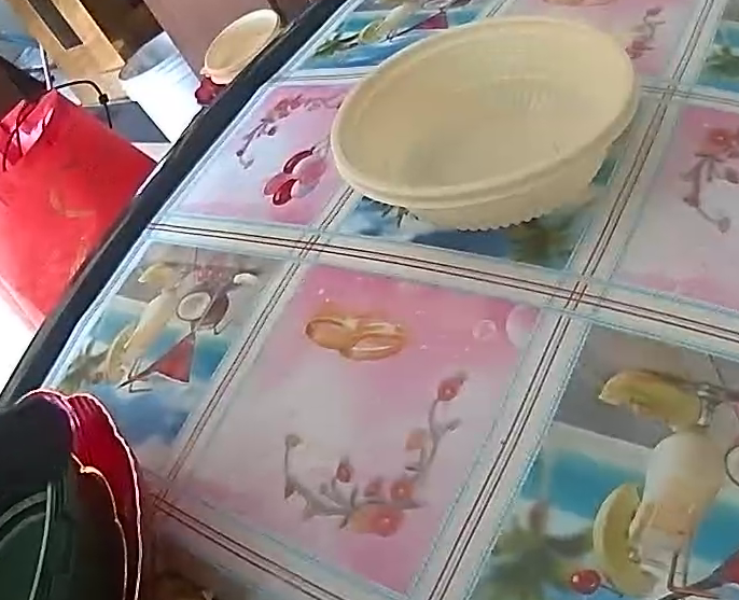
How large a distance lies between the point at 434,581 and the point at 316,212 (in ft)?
0.69

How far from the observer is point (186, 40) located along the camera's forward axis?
5.335 ft

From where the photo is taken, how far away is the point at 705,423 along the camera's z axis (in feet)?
0.67

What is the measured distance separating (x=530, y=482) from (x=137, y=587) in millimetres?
144

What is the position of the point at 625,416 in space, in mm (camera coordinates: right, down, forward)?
(90, 39, 220)

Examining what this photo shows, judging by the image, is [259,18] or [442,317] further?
[259,18]

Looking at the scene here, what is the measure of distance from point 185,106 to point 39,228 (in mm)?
1302

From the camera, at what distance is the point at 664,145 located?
0.967ft

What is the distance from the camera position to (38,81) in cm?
345.8

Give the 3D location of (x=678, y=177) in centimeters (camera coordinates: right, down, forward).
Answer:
(13.7, -6.2, 27.9)

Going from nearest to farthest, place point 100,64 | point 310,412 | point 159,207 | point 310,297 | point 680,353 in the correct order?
1. point 680,353
2. point 310,412
3. point 310,297
4. point 159,207
5. point 100,64

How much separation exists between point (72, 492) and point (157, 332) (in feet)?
0.47

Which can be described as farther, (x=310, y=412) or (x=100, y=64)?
(x=100, y=64)

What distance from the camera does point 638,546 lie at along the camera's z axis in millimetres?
191

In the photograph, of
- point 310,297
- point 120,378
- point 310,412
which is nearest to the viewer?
point 310,412

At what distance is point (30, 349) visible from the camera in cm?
40.1

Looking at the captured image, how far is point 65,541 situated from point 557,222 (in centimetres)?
23.8

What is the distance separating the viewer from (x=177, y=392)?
1.053 feet

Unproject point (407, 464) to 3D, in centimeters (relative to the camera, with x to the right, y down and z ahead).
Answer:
(1.4, 6.2, 24.4)

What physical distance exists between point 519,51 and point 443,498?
234mm

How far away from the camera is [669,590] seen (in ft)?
0.58

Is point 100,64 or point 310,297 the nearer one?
point 310,297

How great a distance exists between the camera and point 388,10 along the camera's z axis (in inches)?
19.44
